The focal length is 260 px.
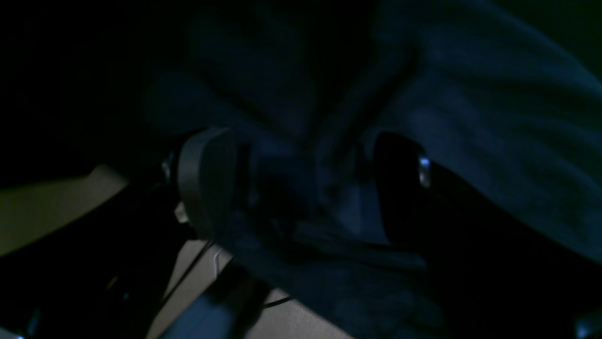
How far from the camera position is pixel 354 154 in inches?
6.20

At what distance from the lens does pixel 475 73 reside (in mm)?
138

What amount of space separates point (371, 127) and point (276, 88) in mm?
63

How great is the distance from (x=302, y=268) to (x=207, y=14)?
0.580 ft

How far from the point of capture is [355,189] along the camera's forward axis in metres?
0.16

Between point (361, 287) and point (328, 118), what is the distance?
0.11 metres

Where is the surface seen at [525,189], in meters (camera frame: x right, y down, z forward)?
(0.126, 0.011, 0.143)

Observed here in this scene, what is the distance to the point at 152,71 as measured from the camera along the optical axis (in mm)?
178

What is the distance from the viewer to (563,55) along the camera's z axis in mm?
129

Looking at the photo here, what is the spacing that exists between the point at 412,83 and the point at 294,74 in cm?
6.9

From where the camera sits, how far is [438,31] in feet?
0.45

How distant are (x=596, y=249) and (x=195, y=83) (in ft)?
0.86

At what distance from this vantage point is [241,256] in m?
0.19

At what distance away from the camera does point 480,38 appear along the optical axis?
135 millimetres

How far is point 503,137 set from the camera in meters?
0.14

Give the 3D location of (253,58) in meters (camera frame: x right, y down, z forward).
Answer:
(-0.030, -0.070, 0.161)

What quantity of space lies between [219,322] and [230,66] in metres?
0.21

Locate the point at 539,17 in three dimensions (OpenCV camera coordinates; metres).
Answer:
(0.121, -0.078, 0.129)
